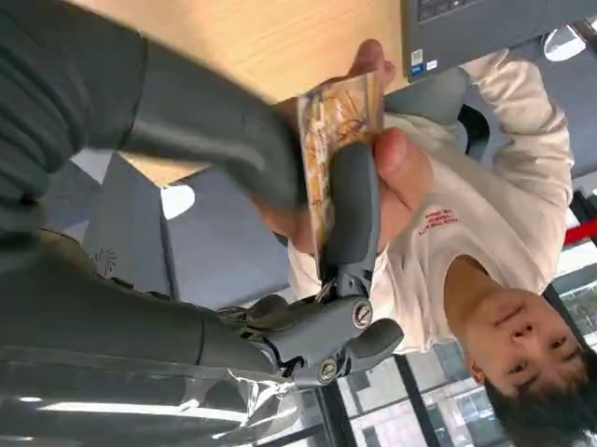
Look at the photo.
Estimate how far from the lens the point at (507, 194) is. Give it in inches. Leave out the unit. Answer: 31.7
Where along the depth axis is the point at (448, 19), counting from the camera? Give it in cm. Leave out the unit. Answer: 51.7
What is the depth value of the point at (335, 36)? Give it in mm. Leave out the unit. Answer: 508
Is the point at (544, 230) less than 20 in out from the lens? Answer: No
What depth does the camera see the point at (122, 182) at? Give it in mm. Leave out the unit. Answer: 1403
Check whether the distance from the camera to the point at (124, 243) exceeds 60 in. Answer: No
